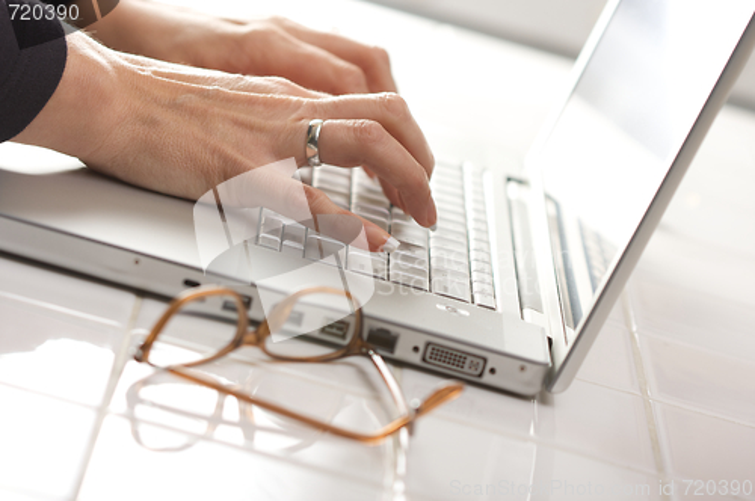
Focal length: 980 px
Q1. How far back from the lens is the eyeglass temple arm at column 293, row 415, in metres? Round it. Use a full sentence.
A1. The distance between the lens and the eyeglass temple arm at column 293, row 415 is 0.34 m.

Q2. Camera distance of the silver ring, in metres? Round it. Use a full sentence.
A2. From the lens, the silver ring is about 0.43 m away.

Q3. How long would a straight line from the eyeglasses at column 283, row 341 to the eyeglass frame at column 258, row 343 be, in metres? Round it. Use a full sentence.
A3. The distance of the eyeglasses at column 283, row 341 from the eyeglass frame at column 258, row 343 is about 0.02 m.

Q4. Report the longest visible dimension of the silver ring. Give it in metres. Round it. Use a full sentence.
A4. Taking its longest dimension, the silver ring measures about 0.02 m.

